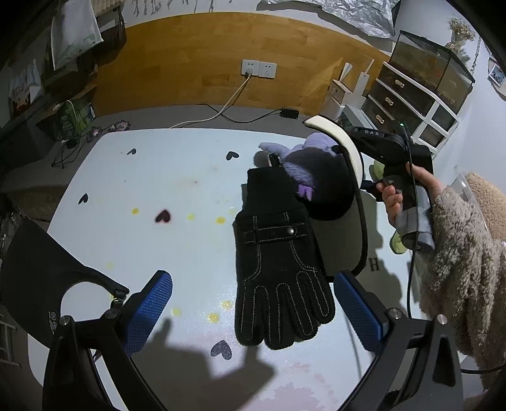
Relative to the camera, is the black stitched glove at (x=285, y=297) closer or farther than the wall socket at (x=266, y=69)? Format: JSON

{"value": "closer"}

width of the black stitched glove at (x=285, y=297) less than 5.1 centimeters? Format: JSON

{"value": false}

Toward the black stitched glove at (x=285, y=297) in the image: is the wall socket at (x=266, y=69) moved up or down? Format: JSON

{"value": "down"}

